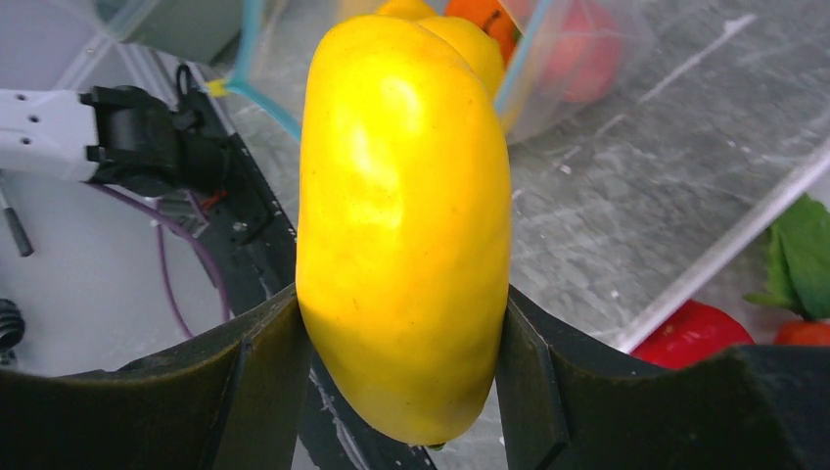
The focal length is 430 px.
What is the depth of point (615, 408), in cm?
5.4
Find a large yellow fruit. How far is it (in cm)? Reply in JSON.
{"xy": [404, 224], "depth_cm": 9.5}
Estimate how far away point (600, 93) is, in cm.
34.9
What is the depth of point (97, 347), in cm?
56.2
